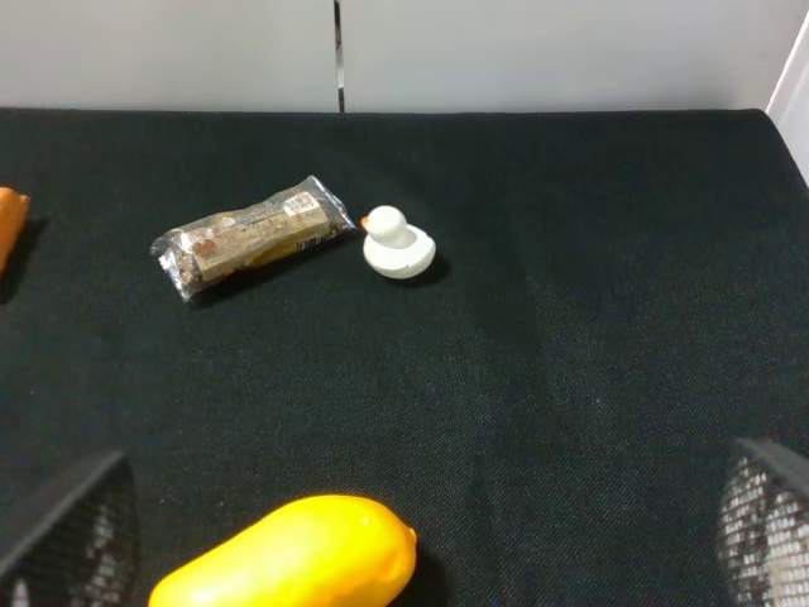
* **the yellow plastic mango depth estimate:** 13.6in.
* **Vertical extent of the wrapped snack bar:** 1.4in.
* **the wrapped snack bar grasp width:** 1.6in.
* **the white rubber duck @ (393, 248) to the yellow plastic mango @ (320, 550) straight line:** 9.1in.
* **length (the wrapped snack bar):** 5.2in.
